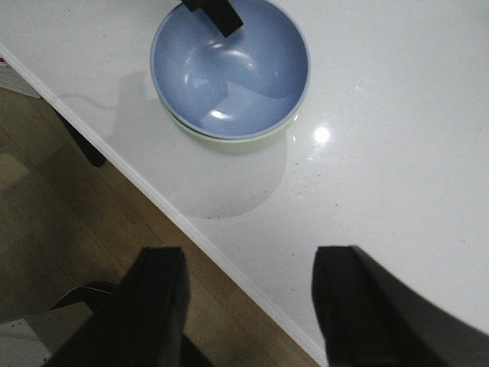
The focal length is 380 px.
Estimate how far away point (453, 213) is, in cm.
33.9
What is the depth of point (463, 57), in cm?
41.8
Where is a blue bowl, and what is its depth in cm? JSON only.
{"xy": [234, 87], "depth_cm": 37.5}
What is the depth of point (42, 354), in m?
0.636
